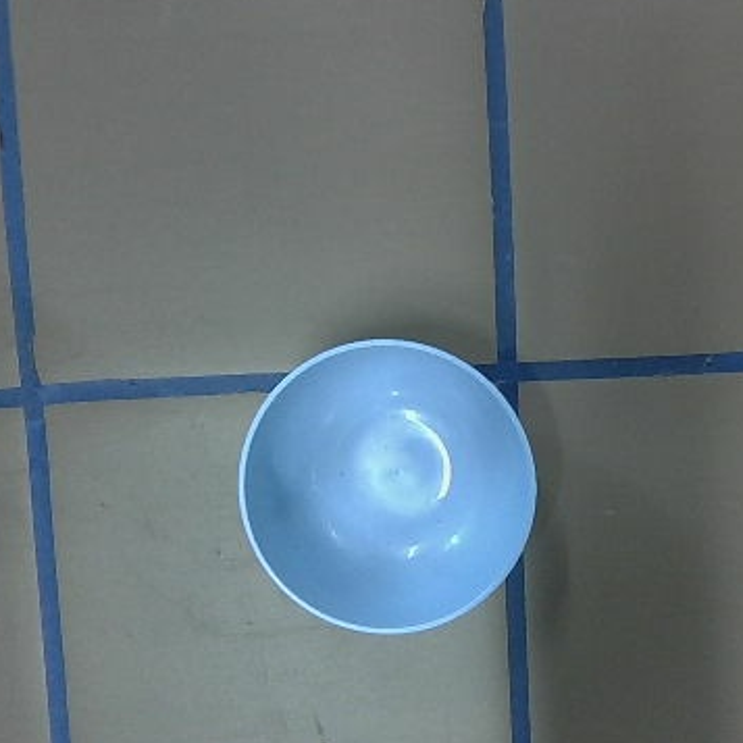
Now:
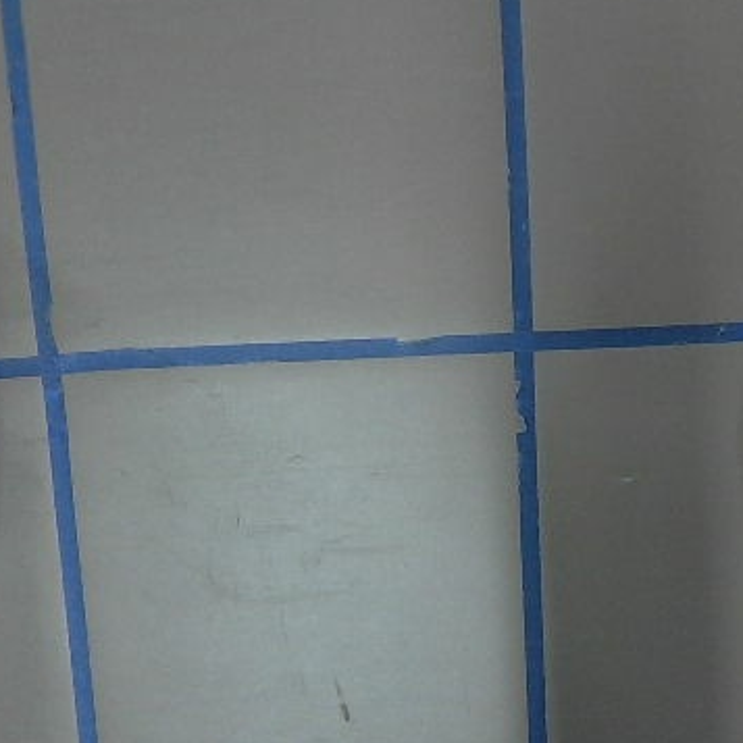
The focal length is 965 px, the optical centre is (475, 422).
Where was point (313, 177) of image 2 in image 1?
[296, 209]
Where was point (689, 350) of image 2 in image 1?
[675, 381]
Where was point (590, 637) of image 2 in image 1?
[576, 674]
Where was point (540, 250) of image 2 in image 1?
[523, 281]
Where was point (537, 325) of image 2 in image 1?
[521, 356]
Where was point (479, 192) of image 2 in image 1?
[463, 223]
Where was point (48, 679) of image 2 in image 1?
[25, 715]
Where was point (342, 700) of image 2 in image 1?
[323, 738]
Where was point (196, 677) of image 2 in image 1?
[175, 714]
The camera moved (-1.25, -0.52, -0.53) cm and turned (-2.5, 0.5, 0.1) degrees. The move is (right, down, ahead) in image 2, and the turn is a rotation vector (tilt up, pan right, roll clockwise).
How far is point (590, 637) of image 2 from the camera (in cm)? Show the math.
Match in image 1: (576, 674)
Lens distortion: small
Without the rotation = (576, 674) rotated by (2.5, -0.5, -0.1) degrees = (567, 629)
Shift in x = 567 - 590 = -23 px
Pixels from centre = 567 - 475 = 92 px
Depth = (focal length · move right - pixels from centre · move ahead) / shift = (965 · (-1.25) - 92 · (-0.53)) / (-23) = (-1206.25 - (-48.76)) / (-23) = -1157.49 / (-23) = 50.3 cm
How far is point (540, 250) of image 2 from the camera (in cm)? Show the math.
Match in image 1: (523, 281)
Lens distortion: small
Without the rotation = (523, 281) rotated by (2.5, -0.5, -0.1) degrees = (515, 238)
Shift in x = 515 - 540 = -25 px
Pixels from centre = 515 - 475 = 40 px
Depth = (focal length · move right - pixels from centre · move ahead) / shift = (965 · (-1.25) - 40 · (-0.53)) / (-25) = (-1206.25 - (-21.2)) / (-25) = -1185.05 / (-25) = 47.4 cm
